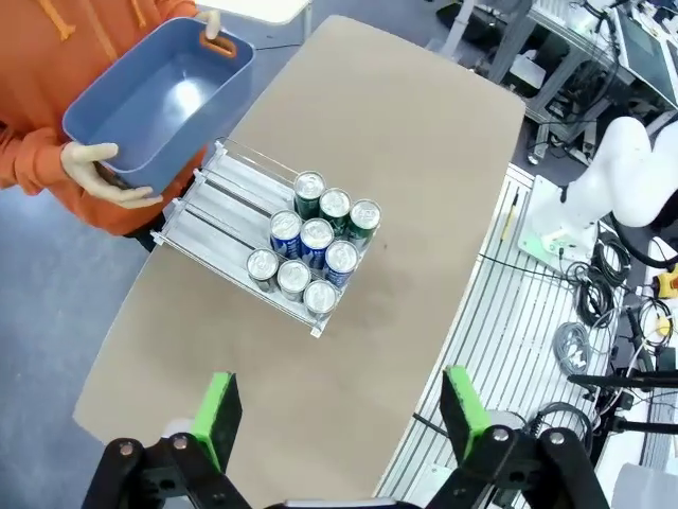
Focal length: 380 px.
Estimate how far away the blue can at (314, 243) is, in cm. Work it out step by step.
Actual span ≈ 4.4 cm
Opposite edges: (301, 243), (329, 243)
Apparent span = 329 - 301 = 28 px
Depth = focal length × actual span / apparent span = 380 × 4.4 / 28 = 59.7 cm
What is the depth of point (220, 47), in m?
0.538
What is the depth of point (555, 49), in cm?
176.8
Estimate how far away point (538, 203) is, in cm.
95.0
